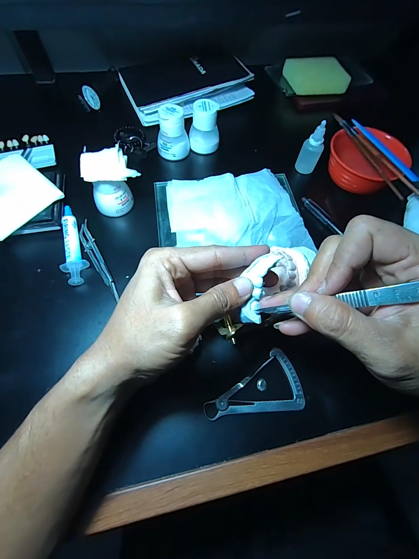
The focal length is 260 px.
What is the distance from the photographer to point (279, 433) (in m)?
0.250

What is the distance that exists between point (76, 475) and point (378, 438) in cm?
26.3

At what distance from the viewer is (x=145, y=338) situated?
0.158 m

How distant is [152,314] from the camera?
0.524 feet

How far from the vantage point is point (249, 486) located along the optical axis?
0.735 ft

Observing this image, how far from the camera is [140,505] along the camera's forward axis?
0.216m

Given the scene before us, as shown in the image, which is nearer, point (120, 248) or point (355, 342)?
point (355, 342)

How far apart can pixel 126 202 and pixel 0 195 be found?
0.157 metres

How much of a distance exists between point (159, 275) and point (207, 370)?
0.459ft

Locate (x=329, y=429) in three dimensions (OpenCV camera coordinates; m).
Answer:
(0.118, 0.147, 0.252)

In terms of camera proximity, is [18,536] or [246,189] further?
[246,189]

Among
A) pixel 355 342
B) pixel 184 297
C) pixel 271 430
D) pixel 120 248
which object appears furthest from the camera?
pixel 120 248

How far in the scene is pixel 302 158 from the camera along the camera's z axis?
1.321 feet

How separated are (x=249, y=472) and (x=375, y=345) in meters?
0.173

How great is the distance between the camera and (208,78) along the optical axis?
1.823ft

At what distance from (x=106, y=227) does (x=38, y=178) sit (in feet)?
0.331

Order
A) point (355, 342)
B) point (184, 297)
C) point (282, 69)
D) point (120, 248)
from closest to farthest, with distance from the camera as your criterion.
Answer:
point (355, 342), point (184, 297), point (120, 248), point (282, 69)

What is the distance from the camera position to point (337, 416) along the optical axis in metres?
0.256

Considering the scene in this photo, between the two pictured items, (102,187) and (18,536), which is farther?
(102,187)

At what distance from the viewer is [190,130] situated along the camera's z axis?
15.93 inches

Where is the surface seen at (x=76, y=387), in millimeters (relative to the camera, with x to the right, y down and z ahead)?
(-84, 68, 162)

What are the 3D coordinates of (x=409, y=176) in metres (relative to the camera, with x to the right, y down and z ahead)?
(0.267, -0.138, 0.341)

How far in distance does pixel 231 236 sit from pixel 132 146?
229 millimetres
